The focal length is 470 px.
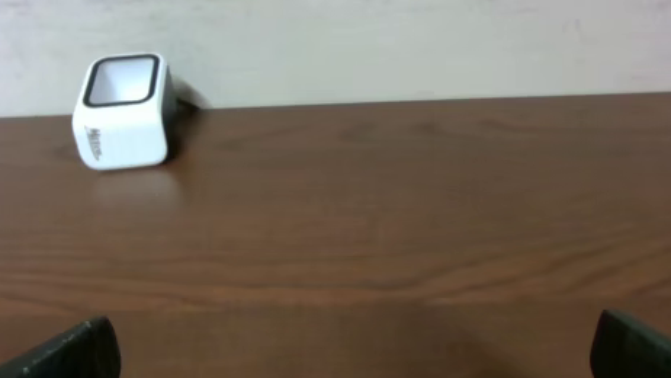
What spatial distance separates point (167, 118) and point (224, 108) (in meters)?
0.116

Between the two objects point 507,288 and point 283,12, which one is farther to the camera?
point 283,12

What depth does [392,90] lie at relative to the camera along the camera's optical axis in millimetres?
606

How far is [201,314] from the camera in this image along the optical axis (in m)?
0.323

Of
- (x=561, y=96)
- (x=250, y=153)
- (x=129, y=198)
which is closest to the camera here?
(x=129, y=198)

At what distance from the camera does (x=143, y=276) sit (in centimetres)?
35.8

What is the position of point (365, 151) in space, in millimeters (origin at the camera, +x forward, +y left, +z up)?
(502, -32, 39)

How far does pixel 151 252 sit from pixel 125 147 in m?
0.153

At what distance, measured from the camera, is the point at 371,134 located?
53.8 cm

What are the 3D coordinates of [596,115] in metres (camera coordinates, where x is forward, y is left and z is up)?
(0.550, -0.311, 0.088)

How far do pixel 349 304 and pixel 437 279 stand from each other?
6.7 centimetres

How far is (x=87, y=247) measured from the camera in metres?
0.391

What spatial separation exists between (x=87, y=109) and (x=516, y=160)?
0.434m

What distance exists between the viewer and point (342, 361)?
28.4cm

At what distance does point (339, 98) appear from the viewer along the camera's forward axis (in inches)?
24.17

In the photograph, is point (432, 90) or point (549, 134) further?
point (432, 90)

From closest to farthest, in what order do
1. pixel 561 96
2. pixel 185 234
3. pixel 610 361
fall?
pixel 610 361
pixel 185 234
pixel 561 96

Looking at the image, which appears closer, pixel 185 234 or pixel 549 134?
pixel 185 234

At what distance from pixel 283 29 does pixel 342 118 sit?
0.418 feet

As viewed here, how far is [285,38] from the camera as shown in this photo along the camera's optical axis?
1.883ft

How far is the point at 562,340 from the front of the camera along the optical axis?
286 mm

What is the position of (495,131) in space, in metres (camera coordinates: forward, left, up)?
(0.530, -0.183, 0.065)

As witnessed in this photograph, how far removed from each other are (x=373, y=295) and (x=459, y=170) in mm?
188
